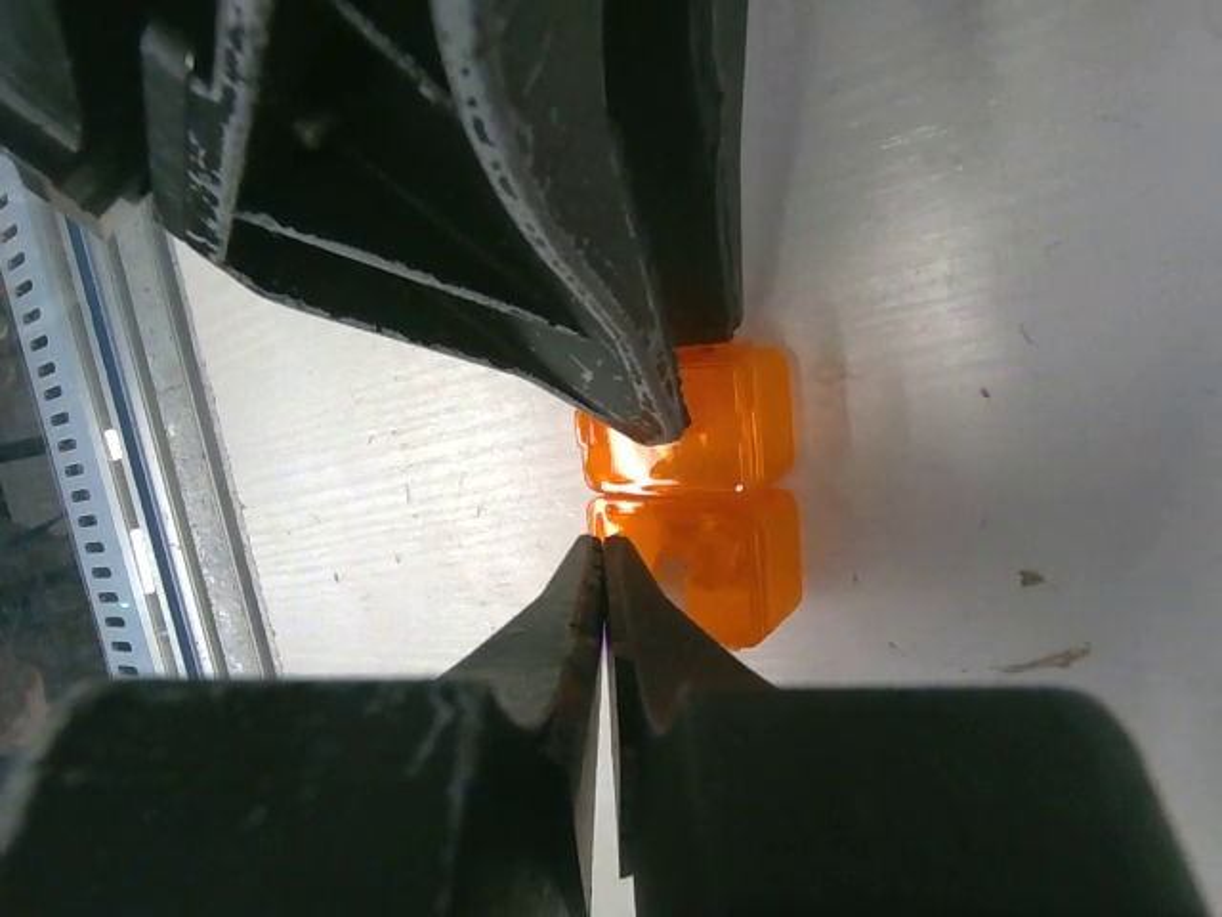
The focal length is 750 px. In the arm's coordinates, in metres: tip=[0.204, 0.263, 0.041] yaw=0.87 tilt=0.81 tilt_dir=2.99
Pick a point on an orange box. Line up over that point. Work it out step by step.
Orange box: pixel (736, 447)
Going straight down, the gripper lands at: (664, 517)
Gap right in the picture ~ 0.024 m
Gap up in the picture ~ 0.023 m
Picture right, in the arm's axes = (cos(yaw), sin(yaw)) = (cos(0.87), sin(0.87)) = (0.645, 0.764)
Picture up, in the arm's axes = (-sin(yaw), cos(yaw)) = (-0.764, 0.645)
Move = gap right * picture right + gap up * picture up = 0.024 * (0.645, 0.764) + 0.023 * (-0.764, 0.645) = (-0.002, 0.033) m
New position = tip + move = (0.204, 0.263) + (-0.002, 0.033) = (0.202, 0.296) m
Length of the move = sqrt((-0.002)**2 + 0.033**2) = 0.033 m
Lined up before the move (within 0.02 m)? 0.033 >= 0.02, so no
